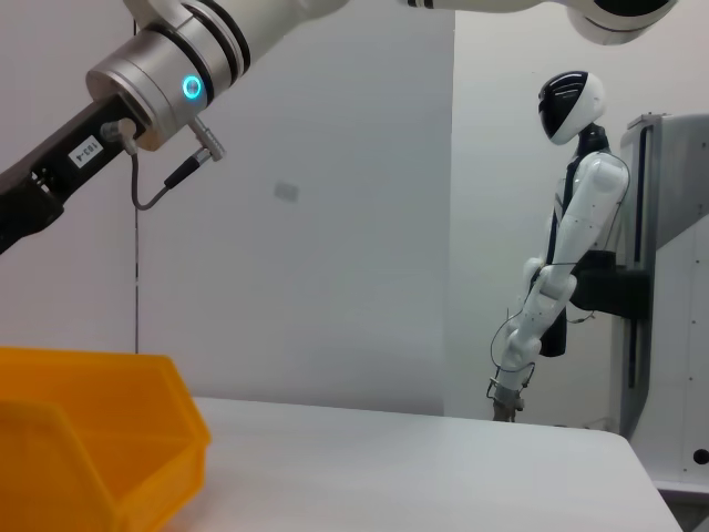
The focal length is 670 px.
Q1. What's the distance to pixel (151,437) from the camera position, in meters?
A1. 0.510 meters

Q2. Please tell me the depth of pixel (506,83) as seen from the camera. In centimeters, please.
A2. 236.0 centimeters

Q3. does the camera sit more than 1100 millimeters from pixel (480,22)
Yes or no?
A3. Yes

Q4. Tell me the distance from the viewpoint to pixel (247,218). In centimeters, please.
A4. 84.9 centimeters

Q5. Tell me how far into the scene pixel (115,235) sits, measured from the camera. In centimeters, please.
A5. 86.5 centimeters

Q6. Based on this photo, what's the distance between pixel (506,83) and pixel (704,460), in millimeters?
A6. 1337 millimeters

